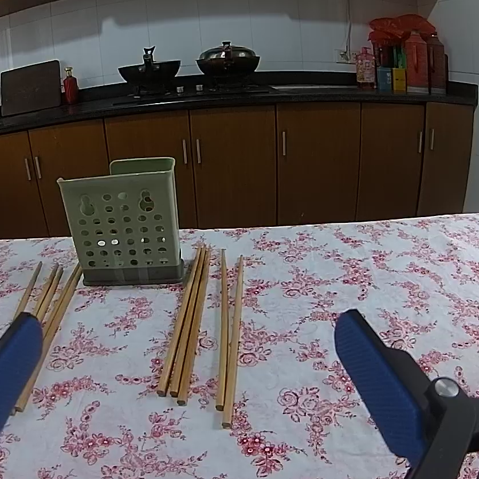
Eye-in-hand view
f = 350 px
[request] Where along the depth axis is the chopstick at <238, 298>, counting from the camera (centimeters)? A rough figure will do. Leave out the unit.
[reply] 38
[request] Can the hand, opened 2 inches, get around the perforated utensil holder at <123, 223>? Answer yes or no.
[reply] no
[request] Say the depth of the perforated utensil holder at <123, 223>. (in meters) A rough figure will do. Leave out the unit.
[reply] 0.40
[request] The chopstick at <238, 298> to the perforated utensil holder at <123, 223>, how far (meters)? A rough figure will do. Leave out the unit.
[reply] 0.15
